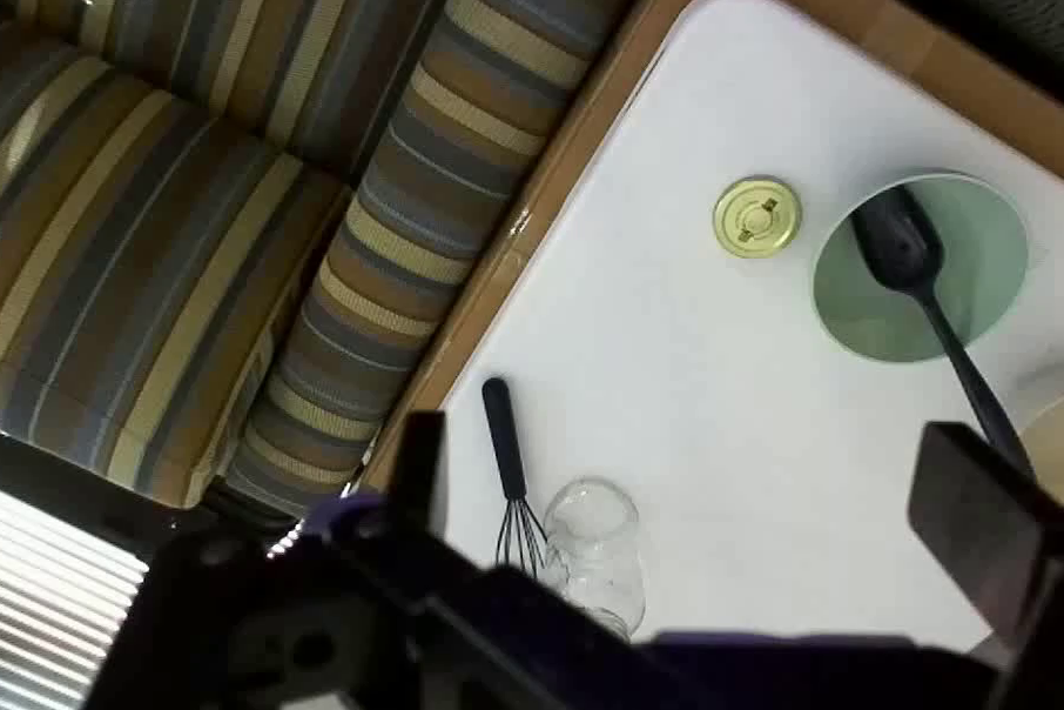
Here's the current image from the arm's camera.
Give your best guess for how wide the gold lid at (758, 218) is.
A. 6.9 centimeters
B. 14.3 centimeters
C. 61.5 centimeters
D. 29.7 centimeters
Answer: A
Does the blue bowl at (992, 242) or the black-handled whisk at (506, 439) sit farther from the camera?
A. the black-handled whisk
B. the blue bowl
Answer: A
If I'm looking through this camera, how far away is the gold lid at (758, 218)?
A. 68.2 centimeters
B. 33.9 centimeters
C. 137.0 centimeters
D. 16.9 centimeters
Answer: A
